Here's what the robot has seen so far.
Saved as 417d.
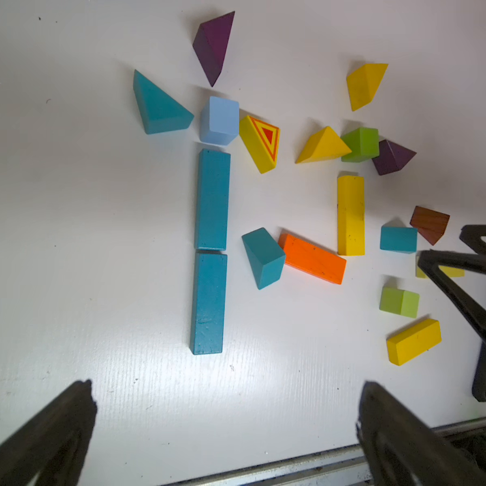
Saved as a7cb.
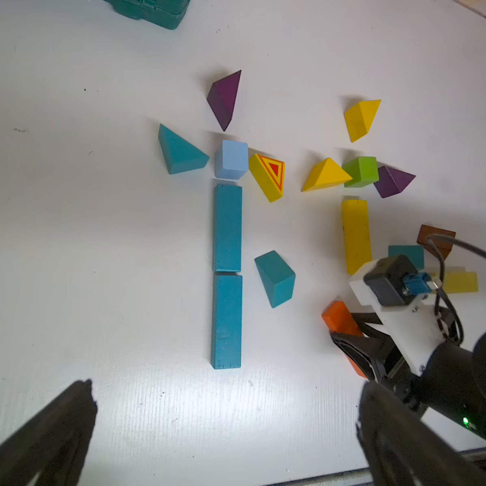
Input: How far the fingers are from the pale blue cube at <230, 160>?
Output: approximately 23.2 cm
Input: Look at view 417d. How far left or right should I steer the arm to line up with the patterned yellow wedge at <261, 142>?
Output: 3.4 cm to the right
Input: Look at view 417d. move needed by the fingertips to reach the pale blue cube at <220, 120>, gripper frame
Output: 0.6 cm to the left; 6.9 cm up; 20.5 cm forward
